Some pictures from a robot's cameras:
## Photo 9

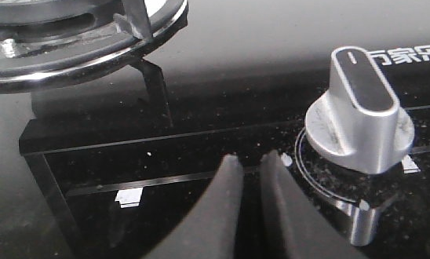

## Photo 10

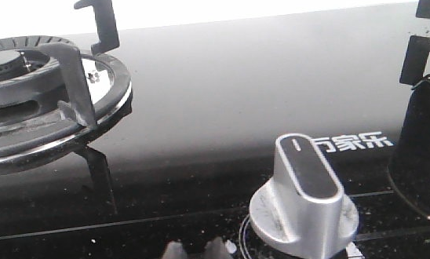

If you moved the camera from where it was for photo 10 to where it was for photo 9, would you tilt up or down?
down
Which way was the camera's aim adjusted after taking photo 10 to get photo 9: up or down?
down
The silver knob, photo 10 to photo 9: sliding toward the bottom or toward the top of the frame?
toward the top
